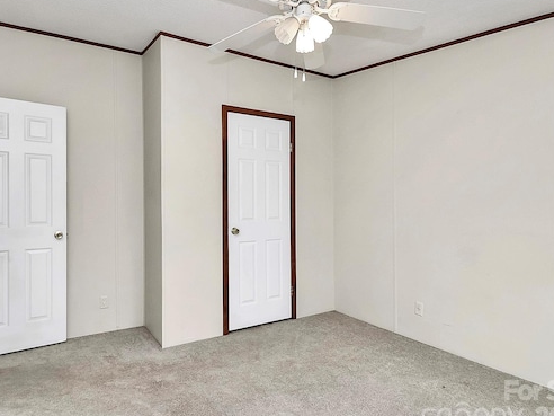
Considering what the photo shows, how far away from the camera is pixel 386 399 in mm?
2517

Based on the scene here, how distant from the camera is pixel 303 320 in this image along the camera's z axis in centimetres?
403

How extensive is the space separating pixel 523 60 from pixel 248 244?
8.61 ft

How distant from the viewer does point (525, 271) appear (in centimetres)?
288

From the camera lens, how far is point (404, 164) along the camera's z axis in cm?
364

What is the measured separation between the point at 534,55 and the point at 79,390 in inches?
151

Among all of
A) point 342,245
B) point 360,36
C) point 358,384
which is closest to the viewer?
point 358,384

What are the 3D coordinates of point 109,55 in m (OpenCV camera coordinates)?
(-1.53, -1.39, 3.49)

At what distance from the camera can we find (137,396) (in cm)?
246

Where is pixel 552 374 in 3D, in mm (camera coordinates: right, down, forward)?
(1865, 1132, 2747)

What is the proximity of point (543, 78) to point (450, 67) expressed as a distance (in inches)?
27.7

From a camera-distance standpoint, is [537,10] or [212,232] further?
[212,232]

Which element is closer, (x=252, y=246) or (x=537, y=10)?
(x=537, y=10)

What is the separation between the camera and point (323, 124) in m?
4.29

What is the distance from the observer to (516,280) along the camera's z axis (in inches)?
115

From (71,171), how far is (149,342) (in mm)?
1620

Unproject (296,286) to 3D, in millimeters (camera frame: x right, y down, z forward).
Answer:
(200, 821, 4088)

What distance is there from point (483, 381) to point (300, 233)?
202cm

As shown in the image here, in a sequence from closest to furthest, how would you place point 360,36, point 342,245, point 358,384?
point 358,384
point 360,36
point 342,245

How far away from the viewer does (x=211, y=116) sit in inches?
136

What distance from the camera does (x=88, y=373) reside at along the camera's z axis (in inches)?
107

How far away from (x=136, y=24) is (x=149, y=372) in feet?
8.65

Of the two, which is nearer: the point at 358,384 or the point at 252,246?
the point at 358,384
